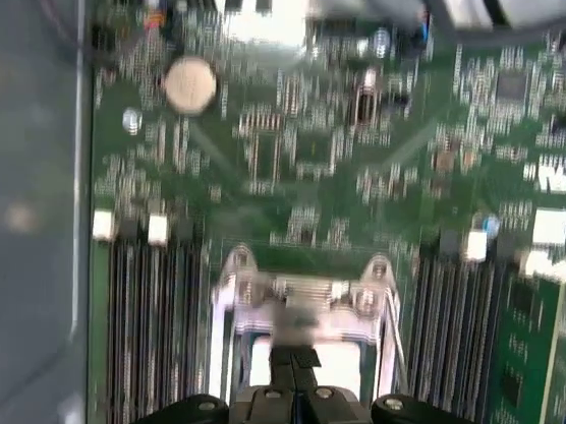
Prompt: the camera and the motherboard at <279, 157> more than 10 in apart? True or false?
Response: false

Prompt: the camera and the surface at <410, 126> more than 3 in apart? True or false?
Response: true

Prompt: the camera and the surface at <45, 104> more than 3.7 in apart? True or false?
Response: true

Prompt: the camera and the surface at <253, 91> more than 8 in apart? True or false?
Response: false

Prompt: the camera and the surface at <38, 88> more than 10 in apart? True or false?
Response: false

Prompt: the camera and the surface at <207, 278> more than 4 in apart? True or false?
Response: true

